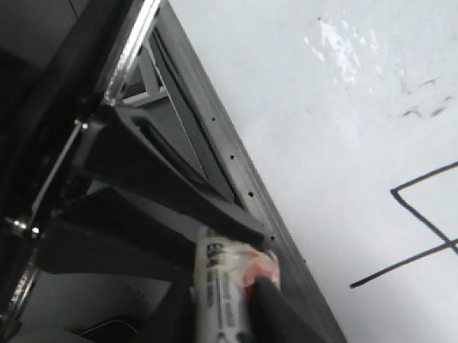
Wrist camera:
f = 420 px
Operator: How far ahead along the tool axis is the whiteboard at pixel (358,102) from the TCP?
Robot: 132 mm more.
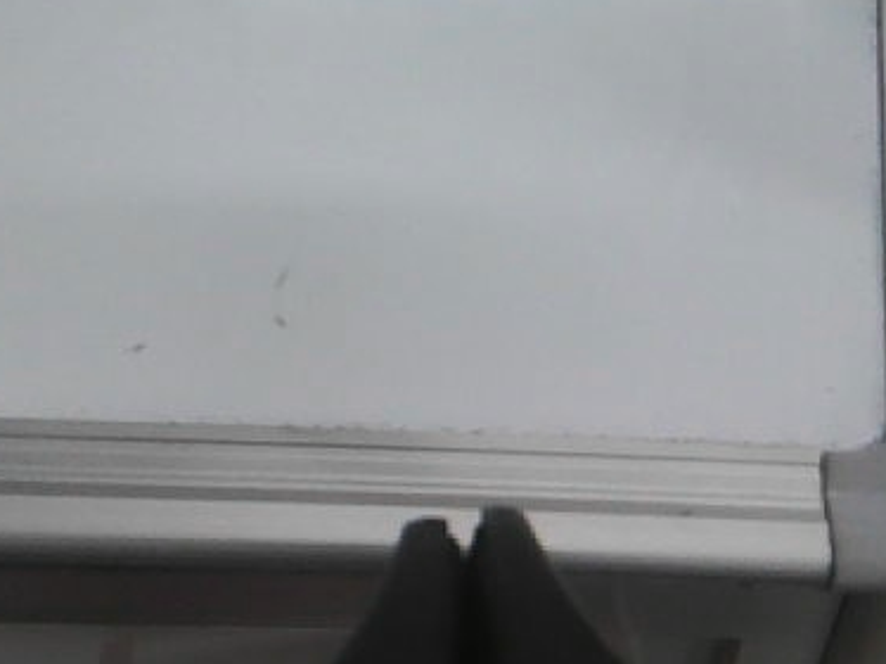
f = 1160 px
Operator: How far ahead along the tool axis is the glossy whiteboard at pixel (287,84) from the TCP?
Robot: 94 mm more.
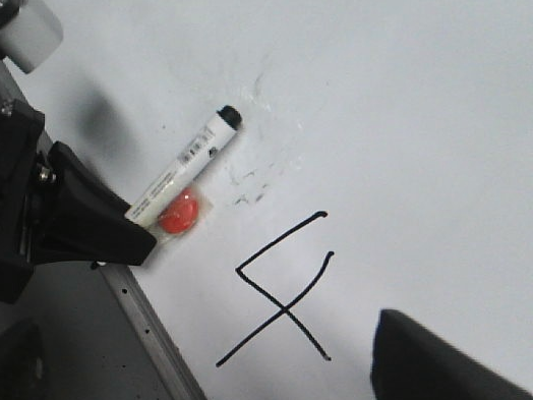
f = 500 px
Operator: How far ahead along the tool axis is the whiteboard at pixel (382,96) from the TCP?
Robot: 145 mm more.
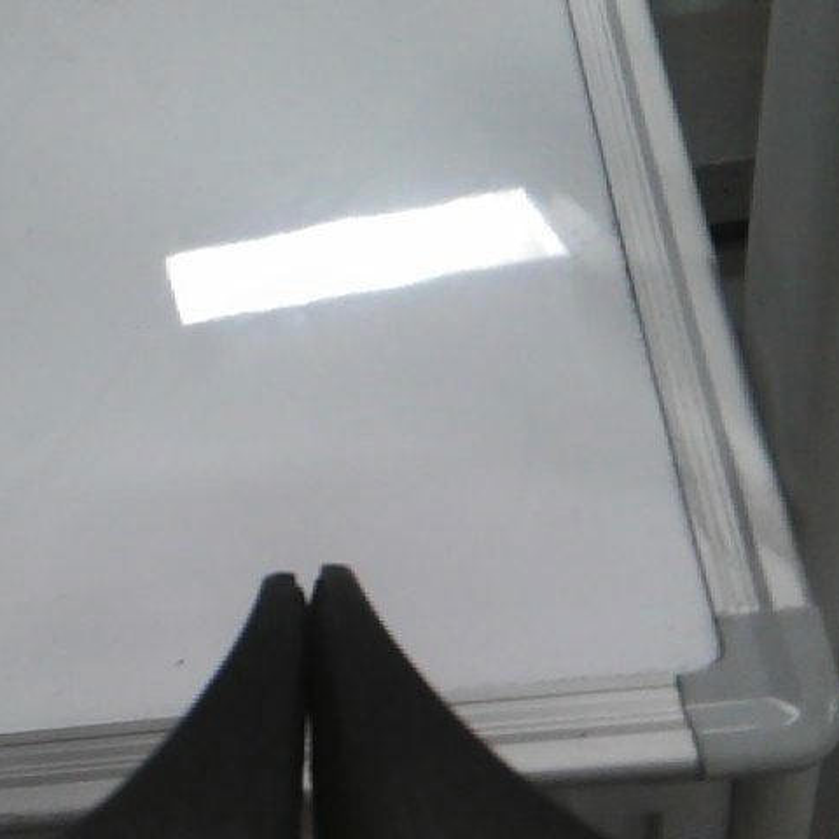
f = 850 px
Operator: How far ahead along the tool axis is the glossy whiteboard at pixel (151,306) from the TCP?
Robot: 126 mm more.
